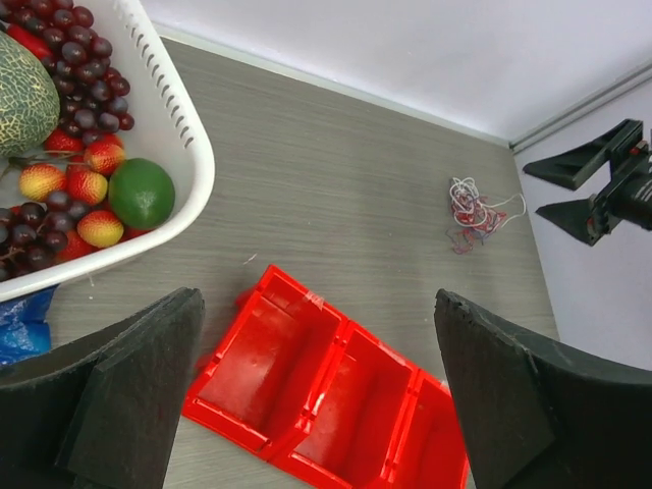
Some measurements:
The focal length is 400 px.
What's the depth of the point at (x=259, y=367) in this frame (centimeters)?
49.2

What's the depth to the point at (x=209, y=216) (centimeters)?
52.5

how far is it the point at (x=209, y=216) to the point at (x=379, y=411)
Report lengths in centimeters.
33.5

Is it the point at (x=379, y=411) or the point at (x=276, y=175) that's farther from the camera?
point at (x=276, y=175)

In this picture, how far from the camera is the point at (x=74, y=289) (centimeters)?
42.2

